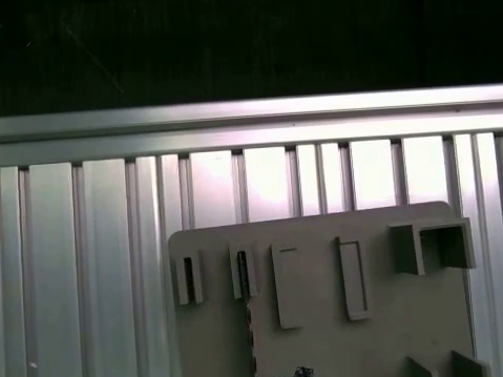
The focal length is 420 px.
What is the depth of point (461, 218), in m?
0.264
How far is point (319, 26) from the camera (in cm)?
115.9
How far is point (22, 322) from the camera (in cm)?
29.5
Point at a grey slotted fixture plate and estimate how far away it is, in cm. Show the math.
Pixel: (335, 307)
Edge pixels: (183, 360), (468, 327)
Span in the image = sqrt((468 - 183)^2 + (360 - 327)^2) = 287 px
Physical span ≈ 20.6 cm
Distance = focal length * physical span / span in the image = 420 * 20.6 / 287 = 30.1 cm
